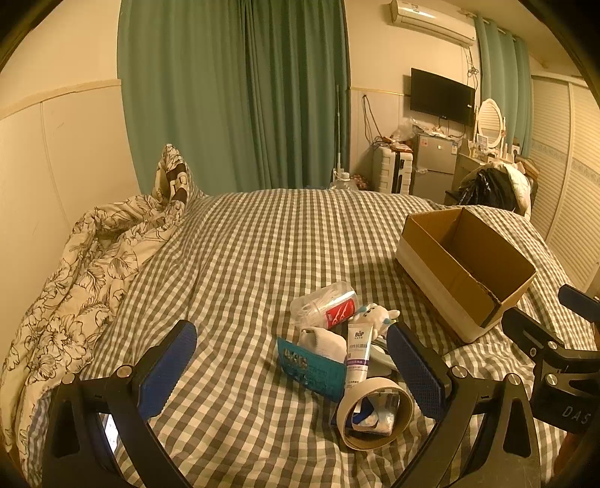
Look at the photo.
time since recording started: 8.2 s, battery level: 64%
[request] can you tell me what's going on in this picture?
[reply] a gripper is reaching over a bed with a checked cover, where a small pile of items and an open cardboard box are sitting, with a tv and a suitcase in the background.
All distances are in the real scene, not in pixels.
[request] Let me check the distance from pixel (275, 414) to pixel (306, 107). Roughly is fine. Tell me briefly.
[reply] ~2219 millimetres
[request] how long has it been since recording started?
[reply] it's been 8.2 s since recording started.
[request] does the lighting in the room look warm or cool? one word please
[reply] warm
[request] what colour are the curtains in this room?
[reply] the curtains are green.
